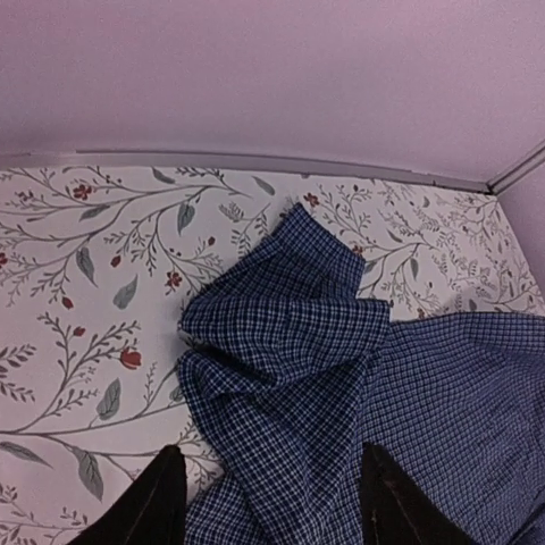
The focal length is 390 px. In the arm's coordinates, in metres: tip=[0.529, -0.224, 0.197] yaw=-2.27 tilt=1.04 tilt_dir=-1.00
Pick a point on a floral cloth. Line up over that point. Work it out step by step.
Floral cloth: pixel (57, 275)
Where the gripper would land: (154, 461)
Error right in the image ≈ -0.092 m
Error up in the image ≈ 0.123 m
Image right, in the arm's axes = (cos(yaw), sin(yaw)) = (cos(-2.27), sin(-2.27)) = (-0.644, -0.765)
Image up, in the arm's axes = (-sin(yaw), cos(yaw)) = (0.765, -0.644)
Move = error right × image right + error up × image up = -0.092 × (-0.644, -0.765) + 0.123 × (0.765, -0.644) = (0.153, -0.009) m
New position = tip + move = (0.529, -0.224) + (0.153, -0.009) = (0.682, -0.233) m
Distance to move = √(0.153² + (-0.009)²) = 0.153 m
Lined up already (within 0.02 m)? 0.153 ≥ 0.02, so no
